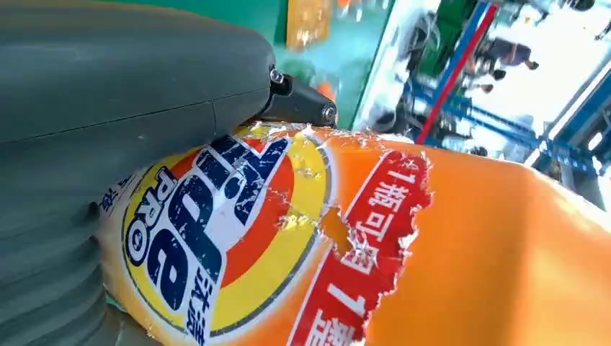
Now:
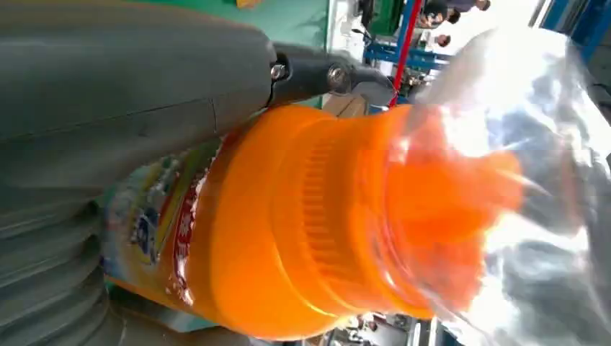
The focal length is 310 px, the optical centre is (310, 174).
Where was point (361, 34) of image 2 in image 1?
[404, 79]
